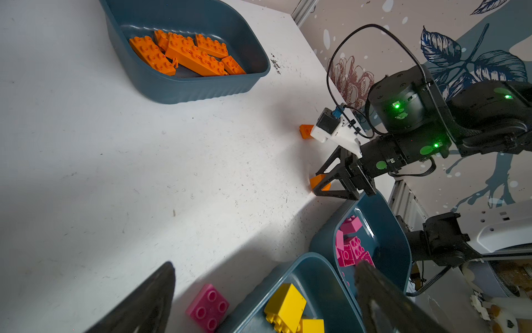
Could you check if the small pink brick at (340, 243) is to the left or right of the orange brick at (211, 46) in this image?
Right.
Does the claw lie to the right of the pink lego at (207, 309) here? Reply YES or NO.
YES.
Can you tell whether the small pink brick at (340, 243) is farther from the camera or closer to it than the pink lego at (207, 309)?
Farther.
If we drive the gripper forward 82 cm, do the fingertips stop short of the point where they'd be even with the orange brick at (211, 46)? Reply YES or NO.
NO.
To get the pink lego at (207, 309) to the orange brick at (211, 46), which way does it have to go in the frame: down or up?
Up.
